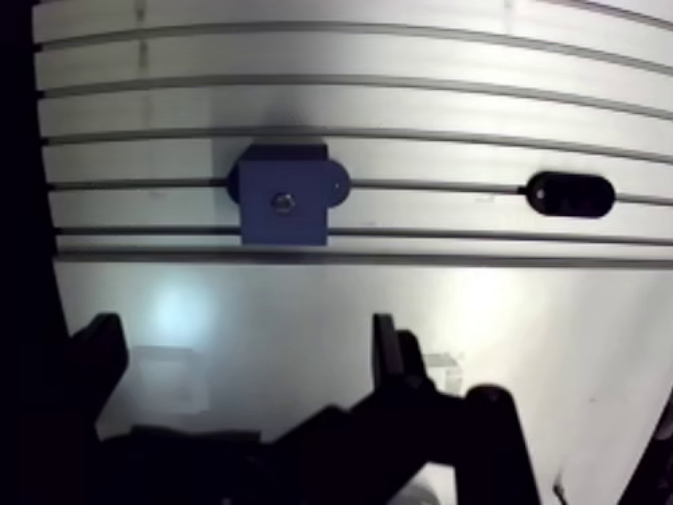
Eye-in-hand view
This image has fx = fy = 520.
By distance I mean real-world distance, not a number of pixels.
What distance separates the spot at 360,361 from the spot at 296,292?
approximately 11.2 centimeters

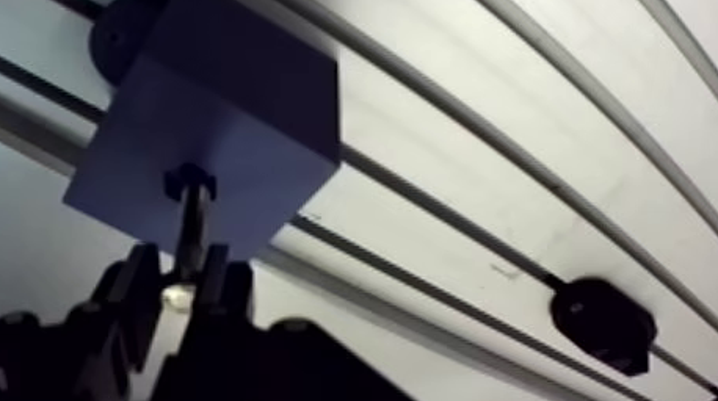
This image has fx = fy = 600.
What distance separates the spot at 76,39 from the spot at 190,201?
approximately 10.7 centimeters

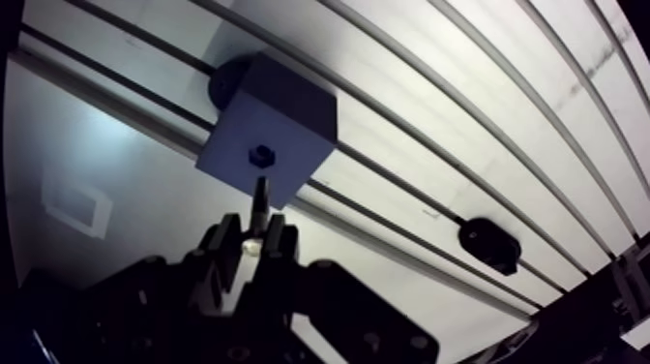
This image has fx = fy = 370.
What distance separates the spot at 537,227 from the spot at 321,189?
approximately 27.4 centimeters

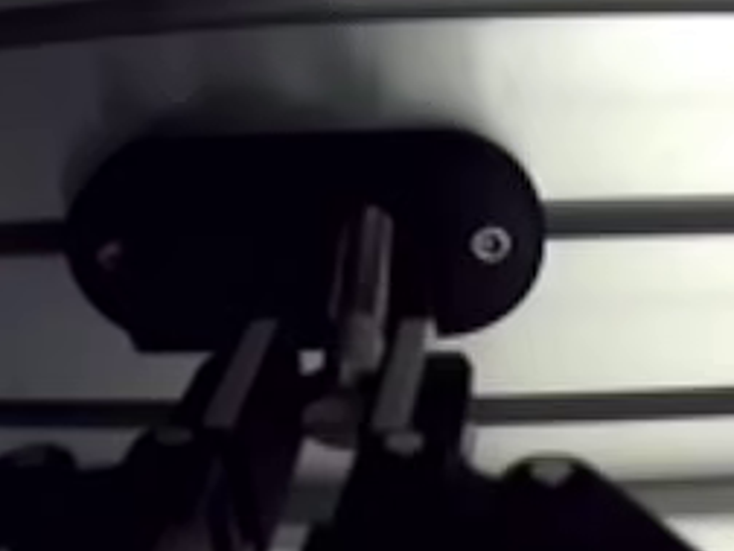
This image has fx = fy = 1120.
What distance separates the spot at 595,292 from the spot at 77,377?
approximately 12.8 centimeters

